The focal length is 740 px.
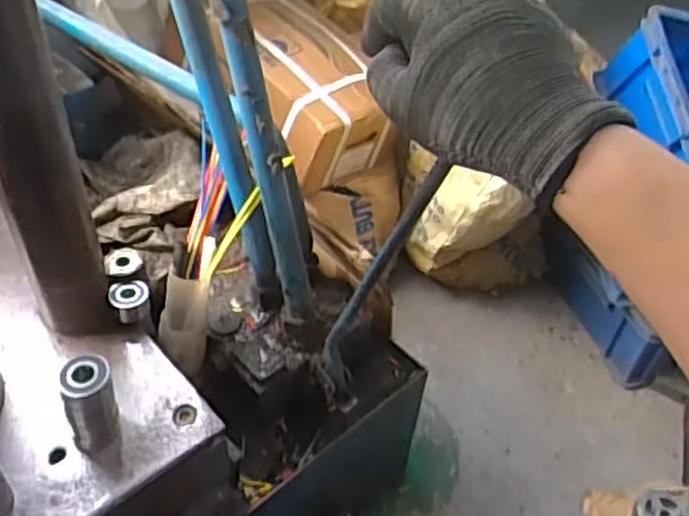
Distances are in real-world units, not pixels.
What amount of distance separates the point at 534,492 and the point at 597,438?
0.151 metres

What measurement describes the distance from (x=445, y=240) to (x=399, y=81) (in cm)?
80.2

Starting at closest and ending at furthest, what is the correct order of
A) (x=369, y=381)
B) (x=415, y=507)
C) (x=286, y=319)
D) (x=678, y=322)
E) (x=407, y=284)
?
(x=678, y=322)
(x=286, y=319)
(x=369, y=381)
(x=415, y=507)
(x=407, y=284)

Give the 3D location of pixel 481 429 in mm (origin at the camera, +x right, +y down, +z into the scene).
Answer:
(214, 270, 1156)

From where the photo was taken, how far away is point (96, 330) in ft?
2.209

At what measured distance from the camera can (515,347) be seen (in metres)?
1.281

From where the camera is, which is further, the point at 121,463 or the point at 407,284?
the point at 407,284

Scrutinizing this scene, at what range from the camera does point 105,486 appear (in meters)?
0.575

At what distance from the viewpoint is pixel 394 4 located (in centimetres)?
38.1

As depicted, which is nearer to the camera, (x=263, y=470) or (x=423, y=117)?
(x=423, y=117)

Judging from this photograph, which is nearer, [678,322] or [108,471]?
[678,322]

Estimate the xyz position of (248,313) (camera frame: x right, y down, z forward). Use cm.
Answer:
(-10.6, 6.1, 81.0)

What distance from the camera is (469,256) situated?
1.294 m

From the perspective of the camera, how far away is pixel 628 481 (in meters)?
1.094

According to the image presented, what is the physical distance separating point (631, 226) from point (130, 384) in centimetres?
45.9

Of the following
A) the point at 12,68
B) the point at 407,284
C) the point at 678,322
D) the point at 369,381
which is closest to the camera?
the point at 678,322

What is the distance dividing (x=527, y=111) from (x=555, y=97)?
0.017 meters

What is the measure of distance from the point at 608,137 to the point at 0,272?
1.961 feet

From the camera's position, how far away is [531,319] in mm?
1331

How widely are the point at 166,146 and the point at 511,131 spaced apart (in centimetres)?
74.7

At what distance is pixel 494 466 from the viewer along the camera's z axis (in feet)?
3.676

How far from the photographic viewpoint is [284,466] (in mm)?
804

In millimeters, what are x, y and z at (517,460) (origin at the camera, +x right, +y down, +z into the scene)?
(265, 310, 1129)
